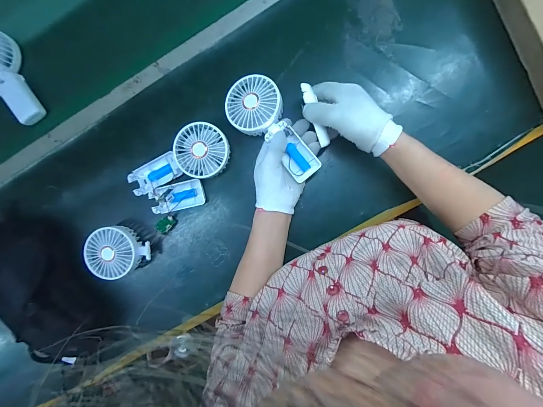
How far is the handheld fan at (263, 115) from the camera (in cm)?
42.4
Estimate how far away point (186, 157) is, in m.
0.43
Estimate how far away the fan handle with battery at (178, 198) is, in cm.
46.9
